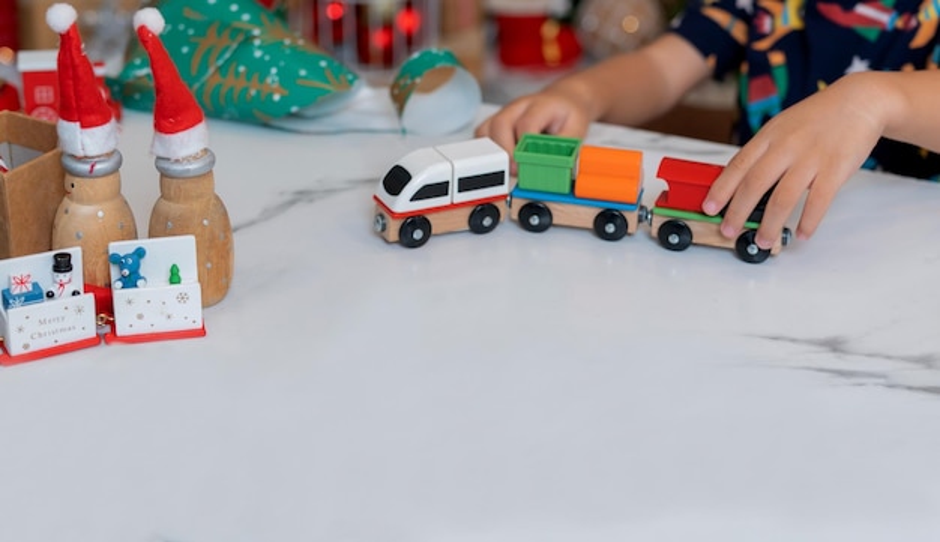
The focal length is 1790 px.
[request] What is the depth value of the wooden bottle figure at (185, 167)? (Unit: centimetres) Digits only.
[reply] 98.5
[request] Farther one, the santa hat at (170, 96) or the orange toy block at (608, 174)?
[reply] orange toy block
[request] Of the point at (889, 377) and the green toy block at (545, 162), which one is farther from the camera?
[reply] green toy block at (545, 162)
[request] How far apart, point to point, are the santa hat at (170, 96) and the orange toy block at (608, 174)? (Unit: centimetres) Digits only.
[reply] 29.5
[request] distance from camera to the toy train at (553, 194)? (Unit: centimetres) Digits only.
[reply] 112.7
